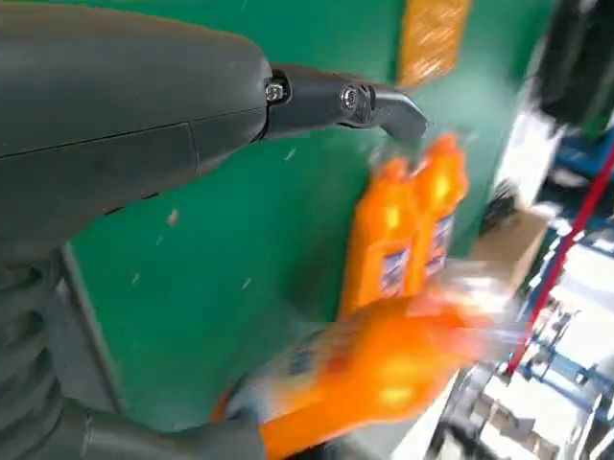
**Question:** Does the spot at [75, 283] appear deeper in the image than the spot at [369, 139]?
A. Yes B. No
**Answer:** B

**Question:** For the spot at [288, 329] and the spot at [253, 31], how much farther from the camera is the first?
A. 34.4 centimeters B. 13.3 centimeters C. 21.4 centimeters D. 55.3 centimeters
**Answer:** C

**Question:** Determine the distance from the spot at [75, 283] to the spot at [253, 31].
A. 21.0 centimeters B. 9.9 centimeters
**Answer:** A

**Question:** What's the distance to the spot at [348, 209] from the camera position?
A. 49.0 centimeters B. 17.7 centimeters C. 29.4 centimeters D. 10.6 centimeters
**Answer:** A

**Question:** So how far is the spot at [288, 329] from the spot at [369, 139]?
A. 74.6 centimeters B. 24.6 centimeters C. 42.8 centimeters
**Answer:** B

